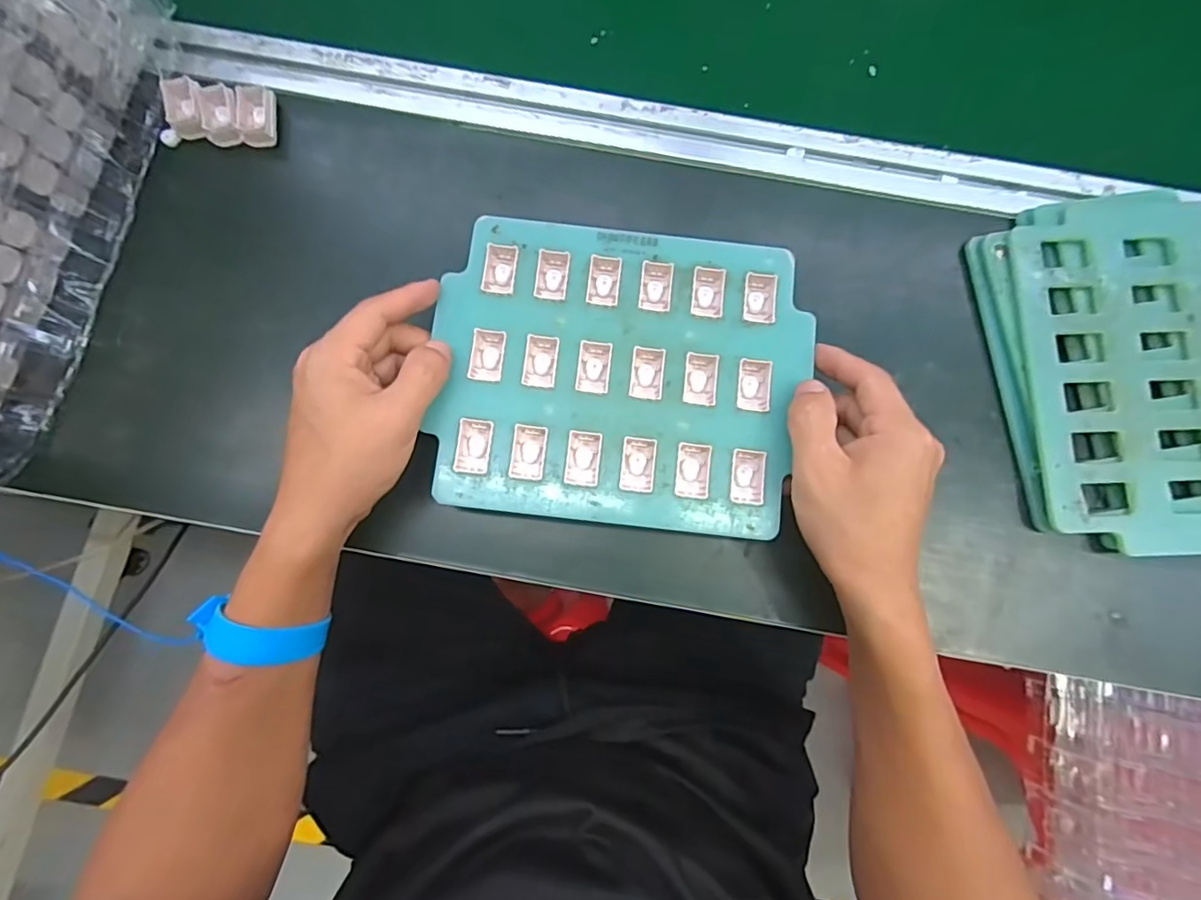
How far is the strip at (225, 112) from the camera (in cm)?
37.1
